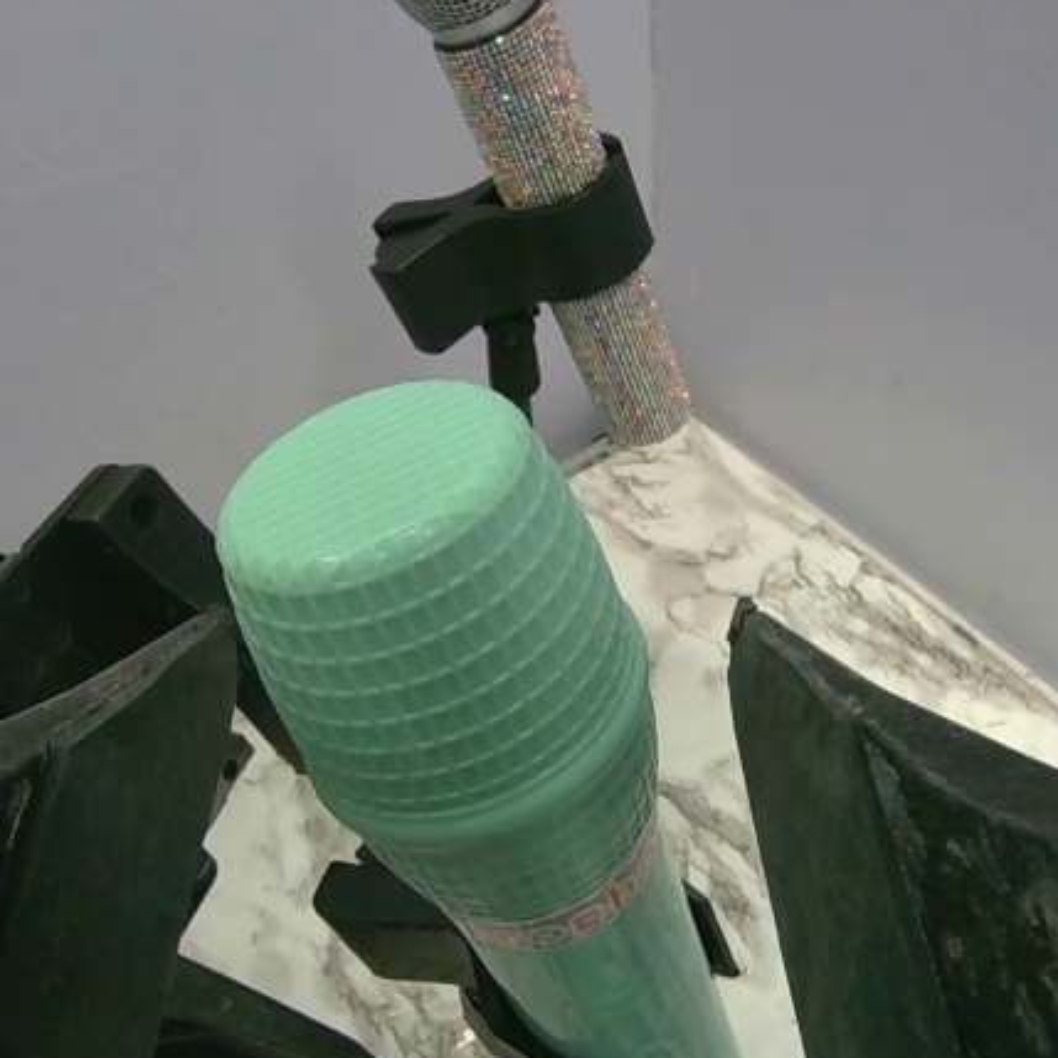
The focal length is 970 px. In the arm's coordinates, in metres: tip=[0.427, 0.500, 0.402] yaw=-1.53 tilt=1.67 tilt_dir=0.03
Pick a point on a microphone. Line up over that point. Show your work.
Microphone: pixel (445, 637)
Spot straight below the gripper: (480, 636)
Offset right in the picture ≈ 0.002 m
Offset up in the picture ≈ -0.034 m
Picture right, in the arm's axes = (cos(yaw), sin(yaw)) = (cos(-1.53), sin(-1.53)) = (0.041, -0.999)
Picture up, in the arm's axes = (-sin(yaw), cos(yaw)) = (0.999, 0.041)
Move = offset right × picture right + offset up × picture up = 0.002 × (0.041, -0.999) + (-0.034) × (0.999, 0.041) = (-0.034, -0.003) m
Target = tip + move = (0.427, 0.500) + (-0.034, -0.003) = (0.393, 0.497) m
Distance to move = √((-0.034)² + (-0.003)²) = 0.034 m
Lined up to begin with (within 0.02 m)? 0.034 ≥ 0.02, so no
